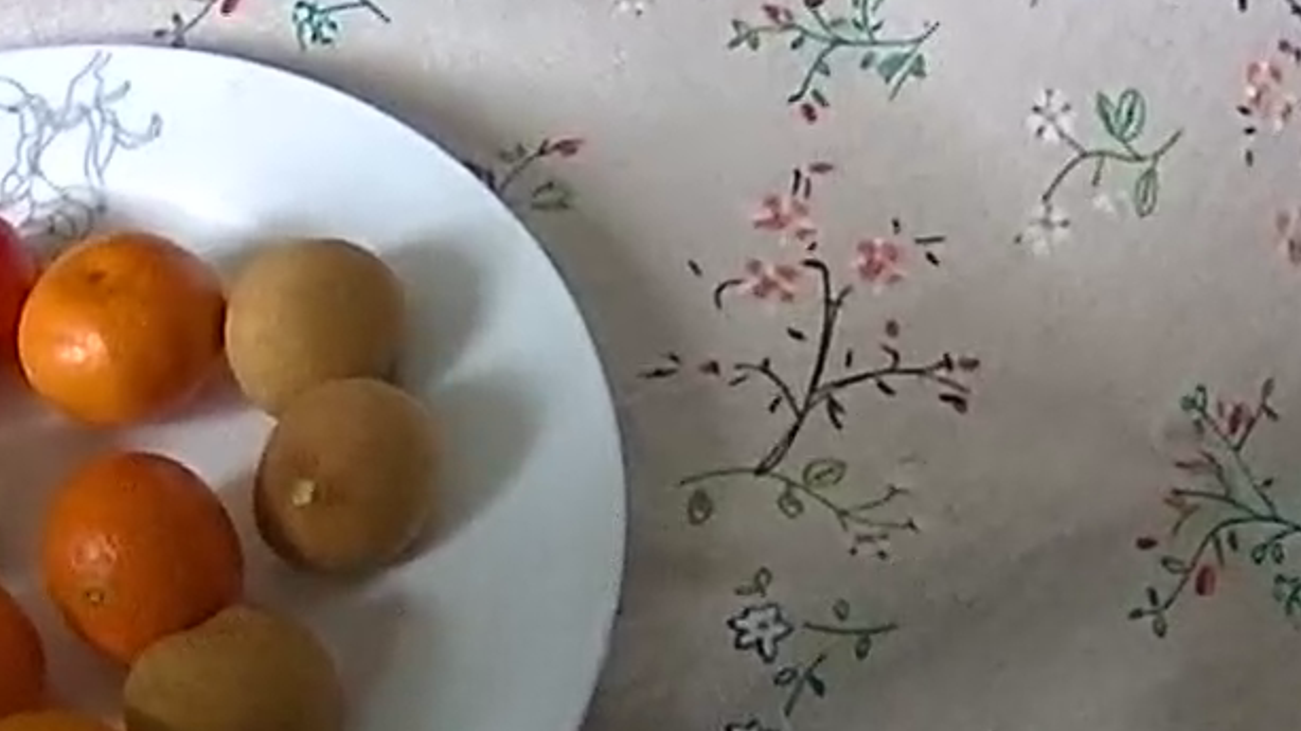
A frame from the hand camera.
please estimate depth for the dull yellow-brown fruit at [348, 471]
22.5 centimeters

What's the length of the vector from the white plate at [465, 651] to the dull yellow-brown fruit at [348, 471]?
3.1 centimeters

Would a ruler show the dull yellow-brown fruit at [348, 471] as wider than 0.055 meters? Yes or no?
no

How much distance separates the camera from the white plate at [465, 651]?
22.6 centimeters

